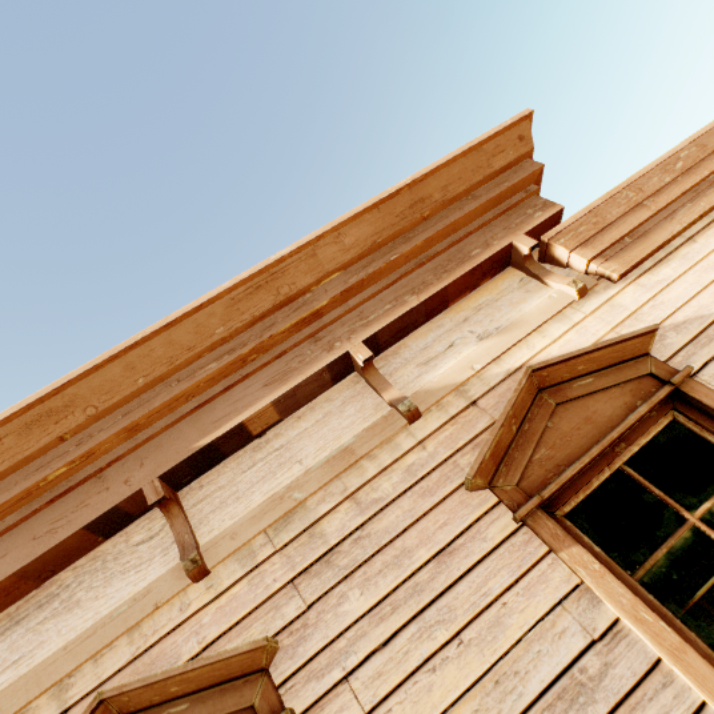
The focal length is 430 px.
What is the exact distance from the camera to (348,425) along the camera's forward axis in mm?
2538

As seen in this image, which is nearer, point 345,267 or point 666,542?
point 666,542

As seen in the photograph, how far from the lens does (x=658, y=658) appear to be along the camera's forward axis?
162cm

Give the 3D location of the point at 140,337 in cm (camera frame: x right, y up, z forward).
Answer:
(-129, 11, 249)

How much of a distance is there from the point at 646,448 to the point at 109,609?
296 cm

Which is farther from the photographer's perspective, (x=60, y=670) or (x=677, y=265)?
(x=677, y=265)

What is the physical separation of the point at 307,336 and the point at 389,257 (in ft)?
2.54

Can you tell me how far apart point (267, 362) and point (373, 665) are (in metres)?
1.68

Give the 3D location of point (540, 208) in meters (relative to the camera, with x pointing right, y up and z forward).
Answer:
(1.32, 1.07, 3.18)

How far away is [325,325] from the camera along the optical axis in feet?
9.09

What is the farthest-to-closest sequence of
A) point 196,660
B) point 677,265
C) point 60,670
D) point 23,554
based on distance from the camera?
1. point 677,265
2. point 23,554
3. point 60,670
4. point 196,660

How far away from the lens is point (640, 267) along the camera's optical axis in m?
2.93

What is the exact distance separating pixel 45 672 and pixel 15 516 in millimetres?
804

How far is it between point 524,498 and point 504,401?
1.92 ft

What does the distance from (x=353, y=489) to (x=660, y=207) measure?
2877mm

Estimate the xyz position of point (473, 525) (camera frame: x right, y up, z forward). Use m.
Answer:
(0.56, -0.82, 2.05)

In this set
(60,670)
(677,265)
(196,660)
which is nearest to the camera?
(196,660)

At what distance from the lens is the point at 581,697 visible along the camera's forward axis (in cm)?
158

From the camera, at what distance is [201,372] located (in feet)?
8.30

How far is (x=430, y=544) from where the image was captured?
79.7 inches

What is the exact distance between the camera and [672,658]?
1593 millimetres

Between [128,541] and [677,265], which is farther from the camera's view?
[677,265]

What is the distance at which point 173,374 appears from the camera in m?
2.56
